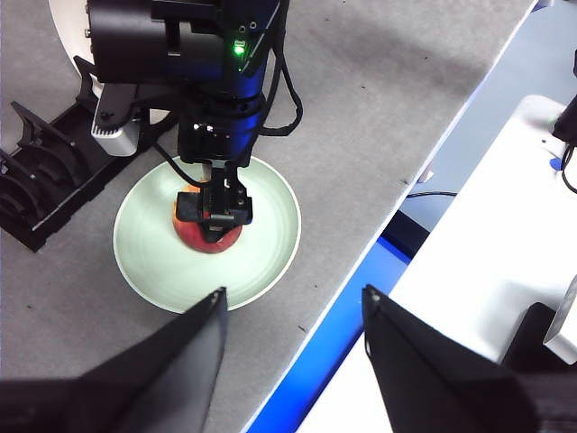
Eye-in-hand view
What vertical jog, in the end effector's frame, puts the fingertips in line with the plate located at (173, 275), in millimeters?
The up/down offset of the plate located at (173, 275) from the tool axis, in the gripper frame, is 142 millimeters down.
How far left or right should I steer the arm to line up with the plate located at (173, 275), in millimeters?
132 millimeters left to line up with the plate located at (173, 275).
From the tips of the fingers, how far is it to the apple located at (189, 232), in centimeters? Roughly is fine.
Approximately 30 centimeters.
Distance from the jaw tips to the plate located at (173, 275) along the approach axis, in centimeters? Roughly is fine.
28 centimeters ahead.
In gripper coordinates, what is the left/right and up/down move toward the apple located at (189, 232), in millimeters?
To center the apple located at (189, 232) on the tool axis, the gripper moves 104 millimeters left and 83 millimeters down.
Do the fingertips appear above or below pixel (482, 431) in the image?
In the image, the fingertips are above pixel (482, 431).
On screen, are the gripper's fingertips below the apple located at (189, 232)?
Yes.
